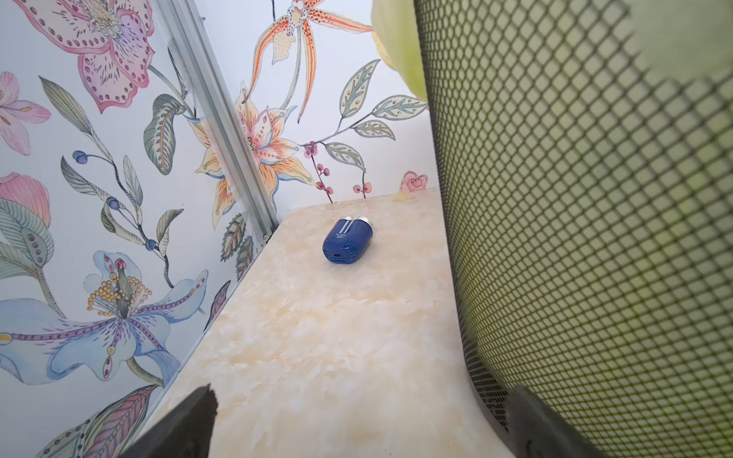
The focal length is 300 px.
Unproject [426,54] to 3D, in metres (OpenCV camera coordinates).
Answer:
(0.024, -0.067, 0.124)

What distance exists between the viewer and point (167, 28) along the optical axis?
409mm

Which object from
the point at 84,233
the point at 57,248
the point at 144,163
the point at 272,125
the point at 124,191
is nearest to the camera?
the point at 57,248

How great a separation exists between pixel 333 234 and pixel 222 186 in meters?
0.224

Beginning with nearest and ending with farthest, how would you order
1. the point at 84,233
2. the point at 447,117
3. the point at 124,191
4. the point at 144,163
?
1. the point at 447,117
2. the point at 84,233
3. the point at 124,191
4. the point at 144,163

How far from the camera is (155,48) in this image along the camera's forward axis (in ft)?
1.284

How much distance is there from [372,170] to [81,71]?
1.206 ft

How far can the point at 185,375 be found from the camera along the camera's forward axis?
284 millimetres

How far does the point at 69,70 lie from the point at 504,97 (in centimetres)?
40.7

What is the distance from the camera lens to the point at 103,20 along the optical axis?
33.1cm

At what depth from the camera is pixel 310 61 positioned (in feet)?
1.436

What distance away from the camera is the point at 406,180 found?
504 millimetres

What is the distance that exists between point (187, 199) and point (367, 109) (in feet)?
0.942

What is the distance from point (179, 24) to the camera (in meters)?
0.409

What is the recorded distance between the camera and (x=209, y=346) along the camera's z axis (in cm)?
31.1

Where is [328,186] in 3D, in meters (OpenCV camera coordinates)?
(-0.067, -0.070, 0.529)

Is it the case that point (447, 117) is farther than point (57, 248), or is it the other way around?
point (57, 248)

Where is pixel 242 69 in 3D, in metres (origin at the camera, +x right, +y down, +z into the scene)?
(-0.189, -0.226, 0.453)

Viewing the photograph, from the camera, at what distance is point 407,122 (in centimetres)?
46.0

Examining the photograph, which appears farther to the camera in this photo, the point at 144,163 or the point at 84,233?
the point at 144,163

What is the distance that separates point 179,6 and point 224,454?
496 mm

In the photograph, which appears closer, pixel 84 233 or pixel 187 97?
pixel 84 233

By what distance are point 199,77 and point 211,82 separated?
1.6cm
